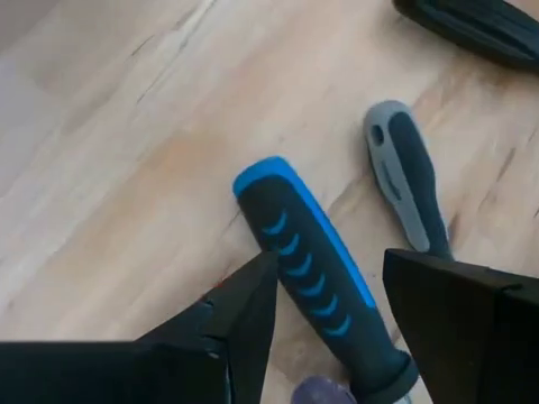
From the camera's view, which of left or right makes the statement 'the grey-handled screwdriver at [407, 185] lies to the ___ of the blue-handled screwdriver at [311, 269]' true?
right
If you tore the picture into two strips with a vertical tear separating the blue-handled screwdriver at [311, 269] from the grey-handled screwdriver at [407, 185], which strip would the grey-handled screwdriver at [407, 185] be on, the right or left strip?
right
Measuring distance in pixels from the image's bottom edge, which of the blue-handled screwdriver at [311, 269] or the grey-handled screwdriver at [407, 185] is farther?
the grey-handled screwdriver
